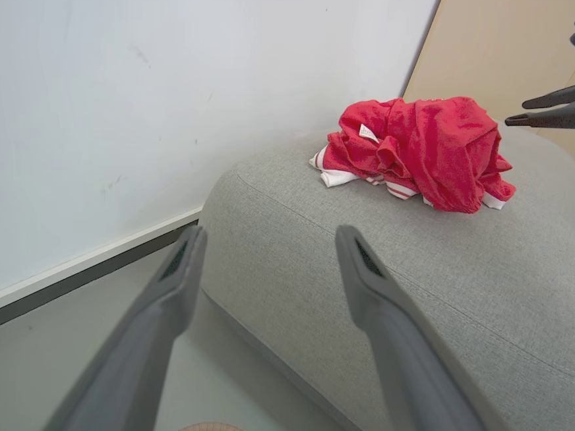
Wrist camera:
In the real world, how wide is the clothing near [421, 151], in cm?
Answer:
Best guess: 13.2 centimetres.
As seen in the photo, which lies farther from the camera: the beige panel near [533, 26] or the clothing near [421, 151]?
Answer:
Farther: the beige panel
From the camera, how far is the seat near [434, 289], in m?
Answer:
About 0.341 metres.
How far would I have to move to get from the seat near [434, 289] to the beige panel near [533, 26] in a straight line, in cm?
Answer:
Somewhere around 136.4 centimetres.
